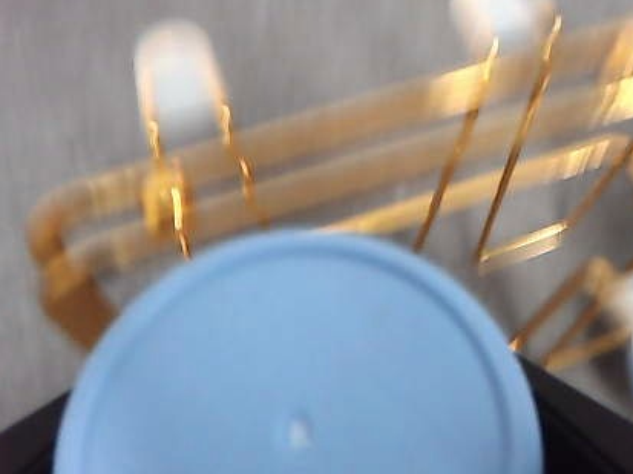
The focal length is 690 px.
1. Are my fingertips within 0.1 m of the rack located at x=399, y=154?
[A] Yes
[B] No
B
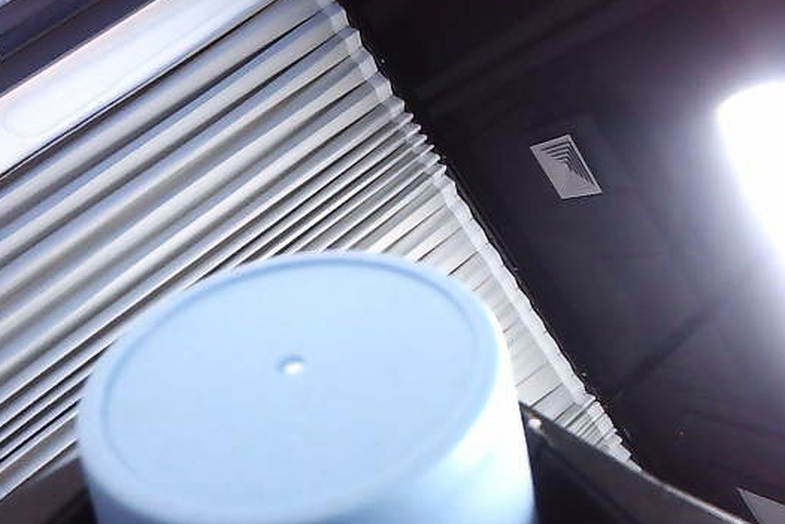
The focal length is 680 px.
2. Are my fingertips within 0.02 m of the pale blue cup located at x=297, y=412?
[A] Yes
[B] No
B
